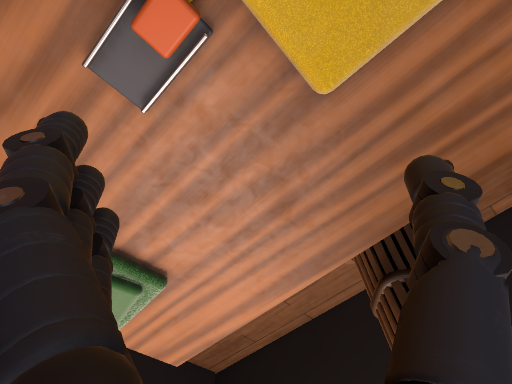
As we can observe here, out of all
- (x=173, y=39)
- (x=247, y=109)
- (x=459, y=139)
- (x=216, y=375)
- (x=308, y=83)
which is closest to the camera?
(x=173, y=39)

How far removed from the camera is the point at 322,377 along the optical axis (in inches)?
68.96

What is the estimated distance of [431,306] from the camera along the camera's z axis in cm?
7.2

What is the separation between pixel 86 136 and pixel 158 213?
1.388 ft

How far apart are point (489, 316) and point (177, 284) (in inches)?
24.60

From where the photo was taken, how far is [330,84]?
37.9 centimetres

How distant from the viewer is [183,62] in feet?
1.204

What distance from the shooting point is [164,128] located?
17.23 inches

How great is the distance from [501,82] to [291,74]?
0.956ft

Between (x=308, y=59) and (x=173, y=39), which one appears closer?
(x=173, y=39)

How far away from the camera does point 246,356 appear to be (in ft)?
7.428

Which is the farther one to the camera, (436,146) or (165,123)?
(436,146)

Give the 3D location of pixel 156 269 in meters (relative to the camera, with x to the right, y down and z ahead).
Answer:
(-0.194, 0.151, 0.604)

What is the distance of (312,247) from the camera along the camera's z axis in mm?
592

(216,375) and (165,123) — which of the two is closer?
(165,123)

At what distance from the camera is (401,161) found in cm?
49.0

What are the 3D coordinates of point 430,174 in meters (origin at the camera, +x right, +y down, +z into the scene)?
(0.067, -0.007, 0.118)

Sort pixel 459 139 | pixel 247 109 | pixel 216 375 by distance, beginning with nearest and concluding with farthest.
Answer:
pixel 247 109 → pixel 459 139 → pixel 216 375

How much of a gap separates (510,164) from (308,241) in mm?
1356

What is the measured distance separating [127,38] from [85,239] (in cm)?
34.2

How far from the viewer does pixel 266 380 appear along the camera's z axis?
201.5cm

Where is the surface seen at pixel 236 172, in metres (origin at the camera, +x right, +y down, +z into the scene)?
(-0.031, -0.031, 0.486)

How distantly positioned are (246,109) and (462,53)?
0.948 ft
